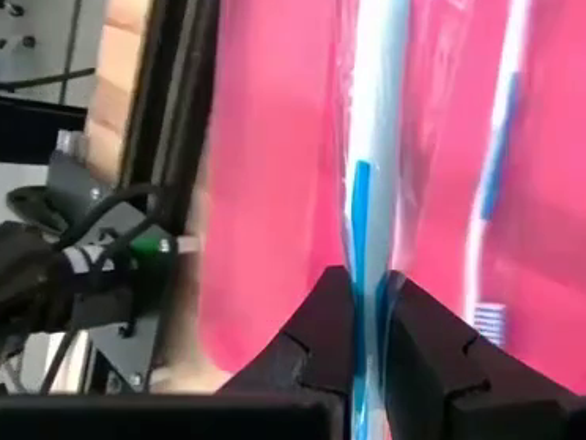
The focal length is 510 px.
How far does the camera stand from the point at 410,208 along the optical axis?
0.242 metres

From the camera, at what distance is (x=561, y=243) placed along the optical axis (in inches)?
7.77

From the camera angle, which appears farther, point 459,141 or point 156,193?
point 156,193

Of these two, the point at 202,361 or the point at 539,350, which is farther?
the point at 202,361

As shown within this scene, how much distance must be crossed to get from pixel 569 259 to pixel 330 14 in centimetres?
17.2

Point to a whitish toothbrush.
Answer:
(363, 104)

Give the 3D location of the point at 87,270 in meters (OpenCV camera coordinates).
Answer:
(-0.140, 0.034, 0.356)

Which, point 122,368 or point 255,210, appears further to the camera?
point 122,368

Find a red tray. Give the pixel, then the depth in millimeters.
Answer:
(270, 153), 310 millimeters

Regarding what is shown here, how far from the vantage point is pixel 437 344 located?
7.1cm

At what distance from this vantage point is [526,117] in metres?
0.204

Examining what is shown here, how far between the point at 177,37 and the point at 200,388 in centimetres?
25.2

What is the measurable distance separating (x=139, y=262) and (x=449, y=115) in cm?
24.1

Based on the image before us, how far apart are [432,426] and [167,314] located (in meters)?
0.331

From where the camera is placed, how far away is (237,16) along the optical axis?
32.3cm

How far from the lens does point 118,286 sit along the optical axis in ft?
1.204

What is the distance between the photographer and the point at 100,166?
17.97 inches

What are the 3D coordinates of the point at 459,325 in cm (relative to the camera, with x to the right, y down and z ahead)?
(2.5, 1.6, 7.7)

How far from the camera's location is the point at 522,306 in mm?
207
